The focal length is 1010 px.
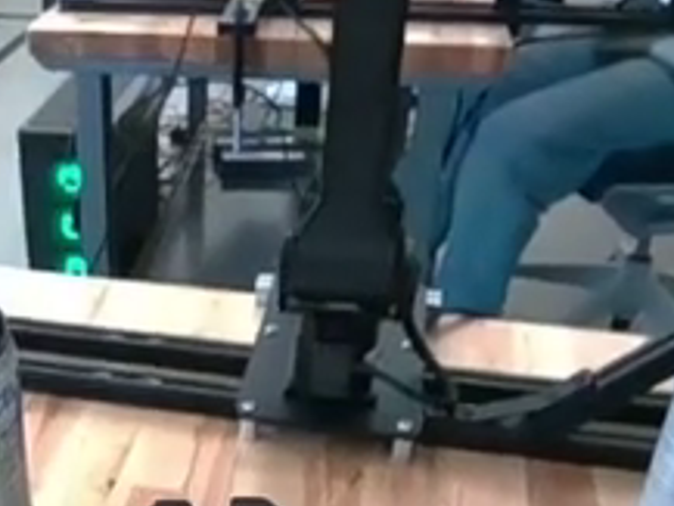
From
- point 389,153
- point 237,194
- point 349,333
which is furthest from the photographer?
point 237,194

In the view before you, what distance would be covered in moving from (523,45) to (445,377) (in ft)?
4.22

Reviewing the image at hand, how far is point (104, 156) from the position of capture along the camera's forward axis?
6.159ft

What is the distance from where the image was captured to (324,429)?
0.71m

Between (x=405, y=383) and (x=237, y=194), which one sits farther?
(x=237, y=194)

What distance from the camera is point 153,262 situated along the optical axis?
2481 millimetres

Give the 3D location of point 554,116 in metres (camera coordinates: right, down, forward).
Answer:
(0.358, -0.228, 1.894)

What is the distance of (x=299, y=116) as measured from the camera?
2778 mm

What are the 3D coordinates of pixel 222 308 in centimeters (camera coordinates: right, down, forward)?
(-9.8, 4.7, 85.4)

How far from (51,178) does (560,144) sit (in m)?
1.04

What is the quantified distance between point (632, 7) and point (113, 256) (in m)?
1.06

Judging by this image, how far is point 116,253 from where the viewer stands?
2.13m

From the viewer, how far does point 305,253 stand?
0.65 m

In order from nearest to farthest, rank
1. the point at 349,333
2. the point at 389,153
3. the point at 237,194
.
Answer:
the point at 389,153, the point at 349,333, the point at 237,194

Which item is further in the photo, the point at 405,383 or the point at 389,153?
the point at 405,383

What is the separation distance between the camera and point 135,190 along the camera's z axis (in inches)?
95.44

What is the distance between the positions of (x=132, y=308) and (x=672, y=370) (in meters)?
0.41

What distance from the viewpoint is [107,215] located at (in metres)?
1.98

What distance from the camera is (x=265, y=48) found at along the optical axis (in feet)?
5.46

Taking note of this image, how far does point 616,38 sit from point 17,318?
1.37 meters

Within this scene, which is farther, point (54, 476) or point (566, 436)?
point (566, 436)

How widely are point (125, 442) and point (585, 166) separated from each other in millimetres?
1394

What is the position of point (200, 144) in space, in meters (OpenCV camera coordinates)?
(-0.396, -0.309, 2.917)
